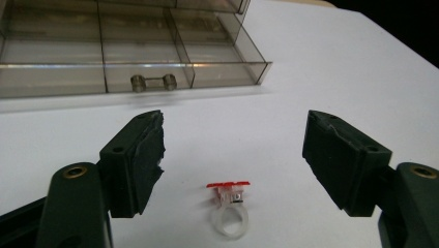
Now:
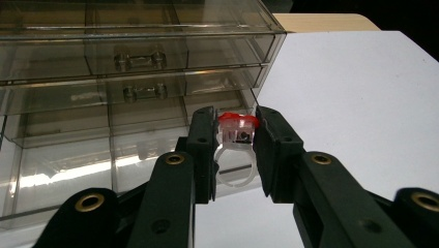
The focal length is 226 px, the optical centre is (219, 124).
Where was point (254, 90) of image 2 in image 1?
[238, 16]
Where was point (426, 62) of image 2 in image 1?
[383, 34]
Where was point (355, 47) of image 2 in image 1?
[324, 16]
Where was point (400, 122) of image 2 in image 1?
[366, 67]
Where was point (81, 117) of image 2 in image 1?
[69, 26]
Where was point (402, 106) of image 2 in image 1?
[367, 58]
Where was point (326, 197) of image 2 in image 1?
on the gripper
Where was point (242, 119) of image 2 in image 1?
moved
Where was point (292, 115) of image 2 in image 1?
[273, 51]
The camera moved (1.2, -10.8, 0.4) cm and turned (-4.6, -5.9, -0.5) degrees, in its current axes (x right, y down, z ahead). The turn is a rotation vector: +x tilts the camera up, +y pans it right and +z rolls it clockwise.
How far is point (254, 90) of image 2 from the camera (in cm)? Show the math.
Match in image 1: (238, 16)
Lens distortion: small
Without the rotation = (238, 16) rotated by (4.6, 5.9, 0.5) degrees = (264, -9)
Parallax in y = -9 - 90 = -99 px
Pixels from centre = -9 - 124 = -133 px
Depth = (focal length · move down - pixels from centre · move ahead) / parallax = (226 · (-10.8) - (-133) · 0.4) / (-99) = (-2440.8 - (-53.2)) / (-99) = -2387.6 / (-99) = 24.1 cm
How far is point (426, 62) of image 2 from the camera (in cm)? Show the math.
Match in image 1: (383, 34)
Lens distortion: small
Without the rotation = (383, 34) rotated by (4.6, 5.9, 0.5) degrees = (430, 5)
Parallax in y = 5 - 62 = -57 px
Pixels from centre = 5 - 124 = -119 px
Depth = (focal length · move down - pixels from centre · move ahead) / parallax = (226 · (-10.8) - (-119) · 0.4) / (-57) = (-2440.8 - (-47.6)) / (-57) = -2393.2 / (-57) = 42.0 cm
